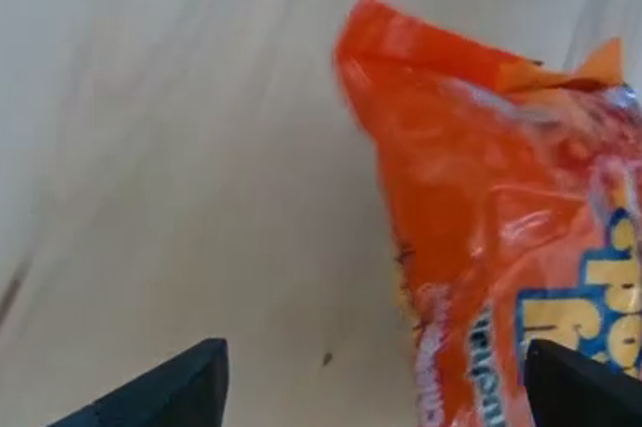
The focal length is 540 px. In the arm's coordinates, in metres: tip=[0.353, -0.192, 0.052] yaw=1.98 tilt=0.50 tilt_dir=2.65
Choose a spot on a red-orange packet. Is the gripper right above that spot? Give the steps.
Red-orange packet: at (515, 145)
Going straight down, the gripper lands at: (287, 322)
Gap right in the image ≈ 0.028 m
Gap up in the image ≈ 0.044 m
Image right, in the arm's axes = (cos(yaw), sin(yaw)) = (cos(1.98), sin(1.98)) = (-0.398, 0.917)
Image up, in the arm's axes = (-sin(yaw), cos(yaw)) = (-0.917, -0.398)
Move = gap right × image right + gap up × image up = 0.028 × (-0.398, 0.917) + 0.044 × (-0.917, -0.398) = (-0.051, 0.008) m
New position = tip + move = (0.353, -0.192) + (-0.051, 0.008) = (0.302, -0.184) m
Length of the move = √((-0.051)² + 0.008²) = 0.052 m
Lined up (within 0.02 m)? 0.052 ≥ 0.02, so no
